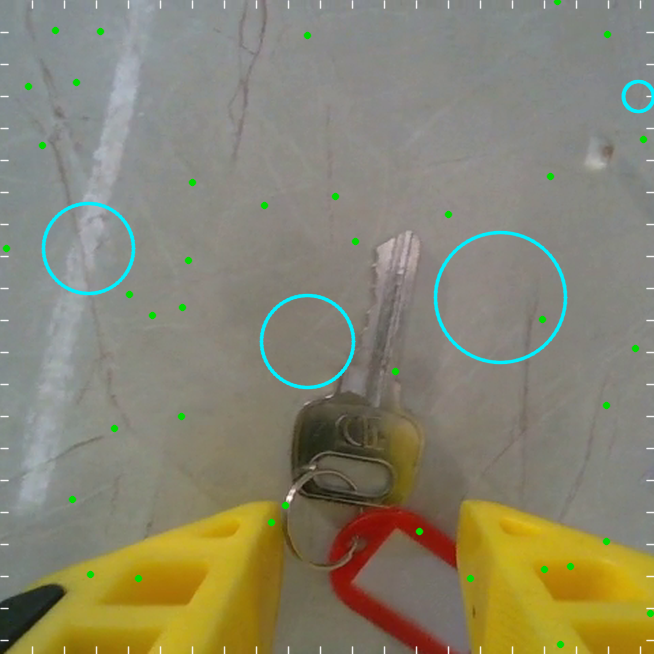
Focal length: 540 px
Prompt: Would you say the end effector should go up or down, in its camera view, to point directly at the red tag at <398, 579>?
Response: Down

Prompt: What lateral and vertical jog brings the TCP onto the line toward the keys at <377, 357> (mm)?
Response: 2 millimeters to the right, 22 millimeters up

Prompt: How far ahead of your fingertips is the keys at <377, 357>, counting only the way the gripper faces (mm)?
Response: Roughly 22 millimeters

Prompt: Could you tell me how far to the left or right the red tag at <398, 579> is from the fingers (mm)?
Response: 6 millimeters to the right

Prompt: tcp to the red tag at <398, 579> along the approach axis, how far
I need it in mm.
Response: Roughly 5 millimeters

